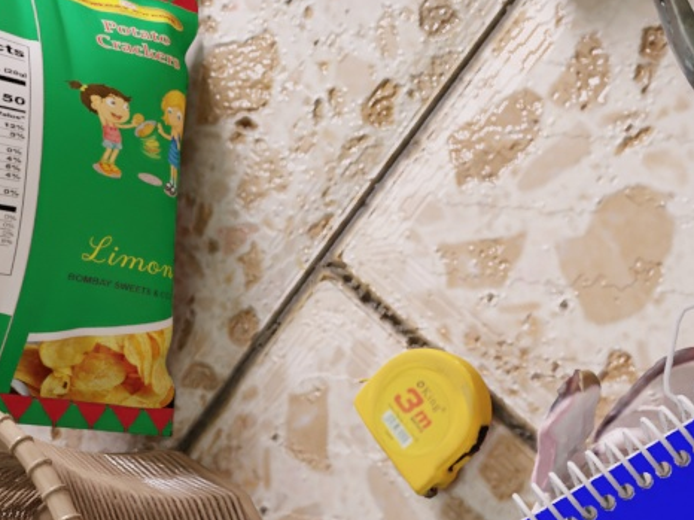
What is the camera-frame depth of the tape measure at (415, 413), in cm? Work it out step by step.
Edges: (385, 362), (464, 466)
Physical span parallel to the image plane ~ 6.4 cm
Span in pixels = sqrt((464 - 385)**2 + (466 - 362)**2) = 131 px
Focal length ~ 1370 px
Depth = focal length * physical span / span in pixels = 1370 * 6.4 / 131 = 66.9 cm
